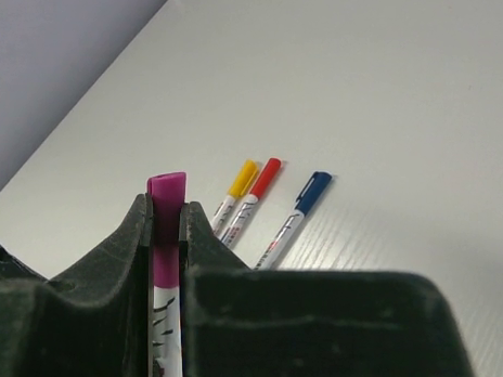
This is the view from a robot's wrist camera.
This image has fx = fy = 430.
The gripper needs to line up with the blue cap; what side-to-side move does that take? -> In the left-right direction, the blue cap is displaced from the claw by 10.8 centimeters to the right.
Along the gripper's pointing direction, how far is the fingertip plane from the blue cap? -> In the gripper's forward direction, the gap from the tips to the blue cap measures 12.7 centimeters.
